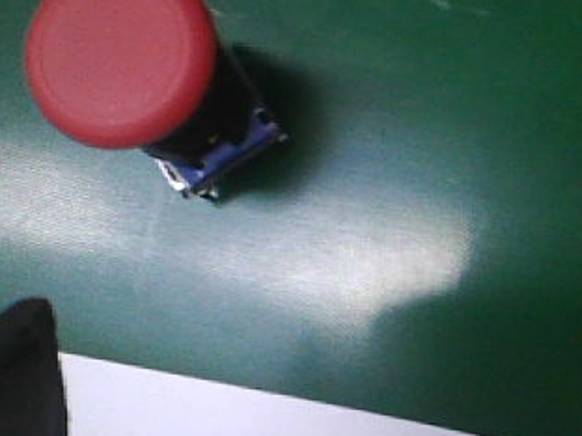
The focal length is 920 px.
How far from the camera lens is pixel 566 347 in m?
0.228

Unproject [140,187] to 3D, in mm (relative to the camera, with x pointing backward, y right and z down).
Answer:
(-249, -40, -8)

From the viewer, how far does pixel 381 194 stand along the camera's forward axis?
0.784 feet

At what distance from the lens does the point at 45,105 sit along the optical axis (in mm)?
169

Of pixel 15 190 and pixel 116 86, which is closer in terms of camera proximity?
pixel 116 86

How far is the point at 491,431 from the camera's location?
0.753ft

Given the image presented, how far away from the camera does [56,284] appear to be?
0.822ft

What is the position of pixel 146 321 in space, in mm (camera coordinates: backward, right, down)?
(-246, -37, 26)

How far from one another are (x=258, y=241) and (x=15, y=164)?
0.070 metres

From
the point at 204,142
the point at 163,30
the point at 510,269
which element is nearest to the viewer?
the point at 163,30

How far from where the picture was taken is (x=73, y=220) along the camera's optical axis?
0.825 feet

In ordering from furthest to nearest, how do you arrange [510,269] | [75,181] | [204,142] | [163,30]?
[75,181] → [510,269] → [204,142] → [163,30]

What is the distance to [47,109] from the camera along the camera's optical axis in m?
0.169

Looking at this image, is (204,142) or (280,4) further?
(280,4)

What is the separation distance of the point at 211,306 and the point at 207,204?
2.6 centimetres

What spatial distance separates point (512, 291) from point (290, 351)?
0.058 m

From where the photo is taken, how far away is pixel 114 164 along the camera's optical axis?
25.1 cm

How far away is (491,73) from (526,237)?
4.4 cm

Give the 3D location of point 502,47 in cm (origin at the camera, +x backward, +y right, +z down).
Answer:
(-23.7, 5.6, -4.5)

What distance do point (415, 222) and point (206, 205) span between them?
5.5cm

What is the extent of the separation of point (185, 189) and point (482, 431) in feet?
0.307

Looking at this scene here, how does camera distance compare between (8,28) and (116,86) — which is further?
(8,28)

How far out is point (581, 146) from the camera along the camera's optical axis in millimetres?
232
